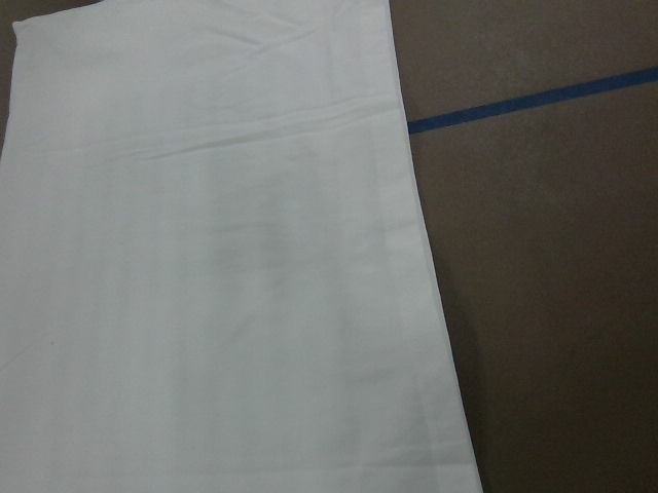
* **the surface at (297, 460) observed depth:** 0.279 m.
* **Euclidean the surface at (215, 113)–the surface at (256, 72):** 0.048 m.
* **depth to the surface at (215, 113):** 0.382 m.
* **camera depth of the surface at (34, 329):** 0.352 m.
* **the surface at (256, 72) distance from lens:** 0.386 m.
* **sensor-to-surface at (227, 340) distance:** 0.313 m.
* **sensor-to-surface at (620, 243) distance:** 0.276 m.
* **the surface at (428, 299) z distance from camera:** 0.290 m.
